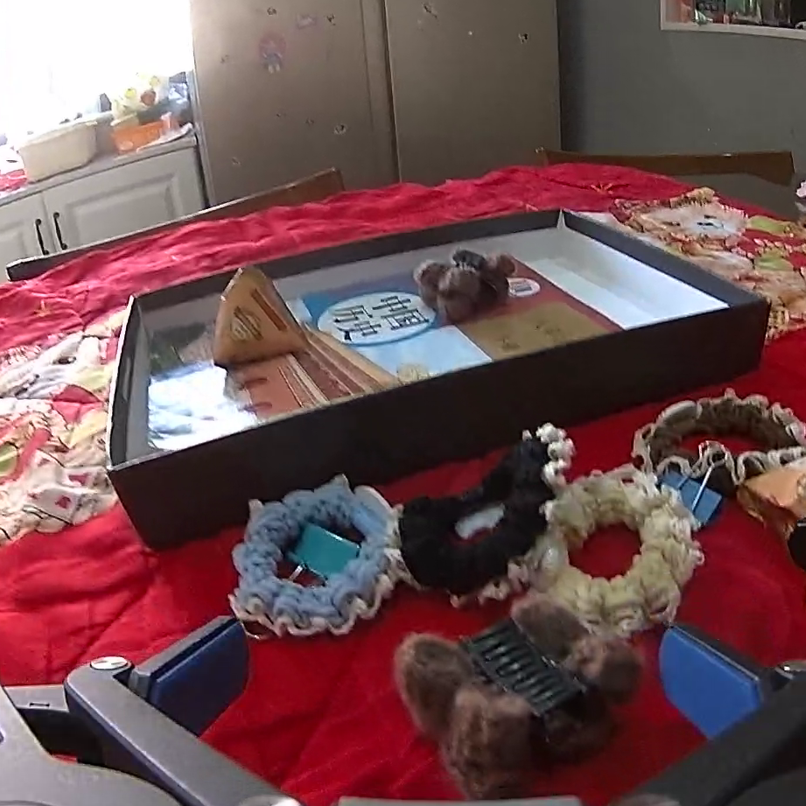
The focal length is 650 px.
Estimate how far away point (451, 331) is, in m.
0.37
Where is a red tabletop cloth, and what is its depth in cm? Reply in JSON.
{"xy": [319, 722], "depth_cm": 17.5}
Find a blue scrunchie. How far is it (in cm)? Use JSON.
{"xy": [290, 607], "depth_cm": 19.7}
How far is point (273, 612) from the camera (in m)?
0.20
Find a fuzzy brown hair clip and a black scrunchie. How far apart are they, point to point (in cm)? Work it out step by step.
Fuzzy brown hair clip: at (514, 698), depth ~ 14.7 cm
Black scrunchie: at (441, 560), depth ~ 20.4 cm
Difference across the image ~ 3.2 cm
Depth difference = 20.4 - 14.7 = 5.7 cm
Straight-line distance = sqrt(difference across the image**2 + depth difference**2) = sqrt(3.2**2 + 5.7**2) = 6.5 cm
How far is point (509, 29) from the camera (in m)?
1.37
